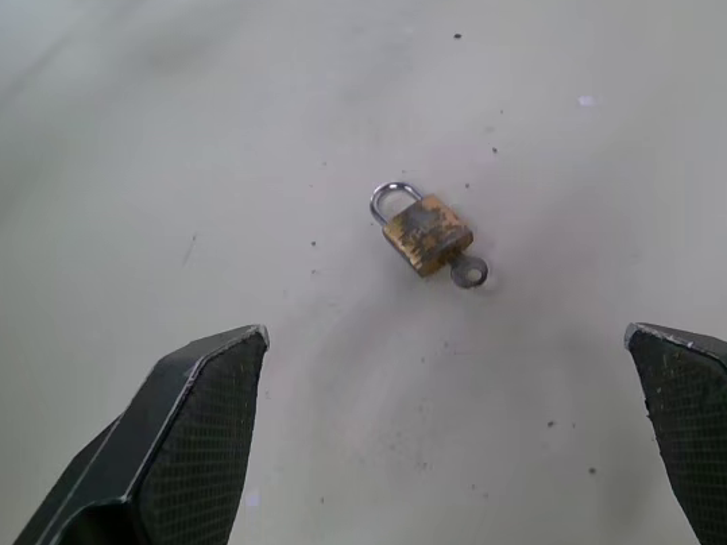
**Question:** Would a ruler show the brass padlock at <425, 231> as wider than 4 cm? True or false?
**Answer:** false

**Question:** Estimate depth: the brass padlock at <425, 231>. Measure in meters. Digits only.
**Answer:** 0.179

